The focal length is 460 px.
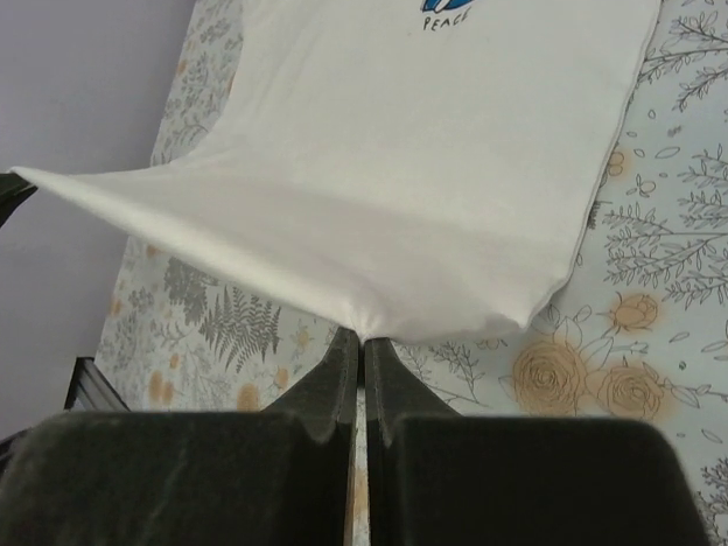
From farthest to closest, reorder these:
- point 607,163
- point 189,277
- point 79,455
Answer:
1. point 189,277
2. point 607,163
3. point 79,455

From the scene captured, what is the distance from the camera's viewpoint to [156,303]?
2.069 ft

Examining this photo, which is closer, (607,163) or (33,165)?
(607,163)

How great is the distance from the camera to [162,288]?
0.625m

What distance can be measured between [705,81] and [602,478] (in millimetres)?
265

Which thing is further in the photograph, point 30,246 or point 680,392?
point 30,246

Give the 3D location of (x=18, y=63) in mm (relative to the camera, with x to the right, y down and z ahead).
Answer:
(-513, -311, 680)

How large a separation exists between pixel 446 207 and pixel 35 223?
0.714 meters

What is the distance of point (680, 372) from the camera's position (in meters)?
0.205

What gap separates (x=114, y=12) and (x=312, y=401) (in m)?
0.897

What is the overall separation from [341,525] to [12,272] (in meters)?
0.857

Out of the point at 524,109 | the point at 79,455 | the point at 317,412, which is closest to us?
the point at 79,455

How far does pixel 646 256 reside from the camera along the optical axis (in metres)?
0.224

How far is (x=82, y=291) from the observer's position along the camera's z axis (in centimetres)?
79.0

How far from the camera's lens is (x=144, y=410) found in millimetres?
593

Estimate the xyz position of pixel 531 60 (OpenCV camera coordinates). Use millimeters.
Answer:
(107, -136, 291)

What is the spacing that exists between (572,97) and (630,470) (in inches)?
11.13

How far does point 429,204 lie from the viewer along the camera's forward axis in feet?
1.061

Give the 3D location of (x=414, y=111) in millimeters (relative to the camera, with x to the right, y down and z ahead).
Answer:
(39, -125, 355)

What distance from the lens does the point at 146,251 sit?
69.9 centimetres

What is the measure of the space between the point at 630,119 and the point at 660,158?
2.8 centimetres

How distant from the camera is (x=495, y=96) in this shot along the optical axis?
305 millimetres

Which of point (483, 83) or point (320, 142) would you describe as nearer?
point (483, 83)
